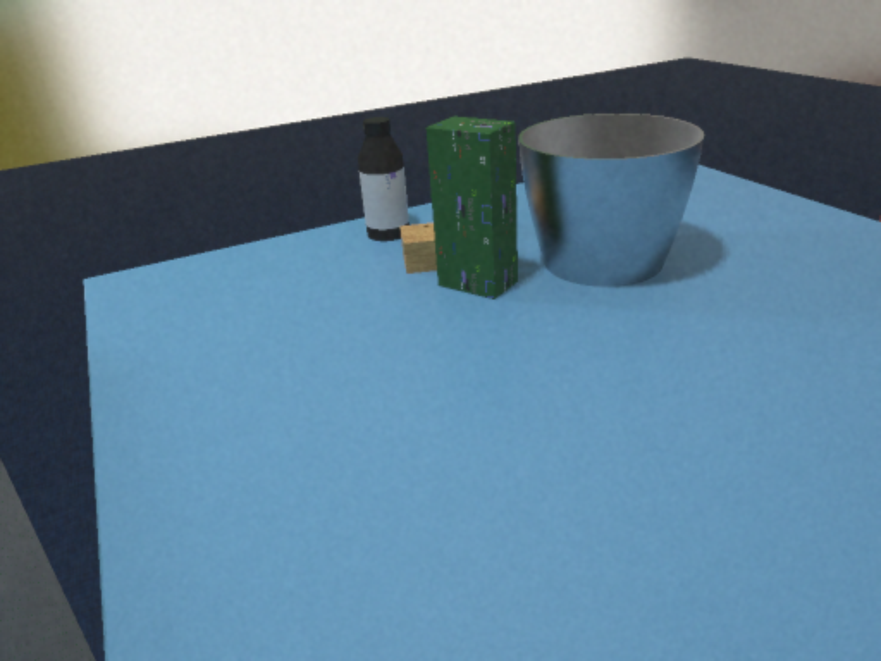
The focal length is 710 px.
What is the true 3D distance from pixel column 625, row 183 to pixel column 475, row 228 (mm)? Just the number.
138
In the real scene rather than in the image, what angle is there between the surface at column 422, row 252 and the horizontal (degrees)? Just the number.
90
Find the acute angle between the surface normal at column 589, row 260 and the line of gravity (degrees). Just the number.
75
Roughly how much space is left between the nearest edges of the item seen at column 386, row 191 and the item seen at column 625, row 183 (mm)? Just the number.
153
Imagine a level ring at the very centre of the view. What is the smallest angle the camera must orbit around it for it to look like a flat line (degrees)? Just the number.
29
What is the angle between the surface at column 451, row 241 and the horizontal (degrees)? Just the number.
90
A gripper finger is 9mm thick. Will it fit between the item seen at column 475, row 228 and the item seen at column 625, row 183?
Yes
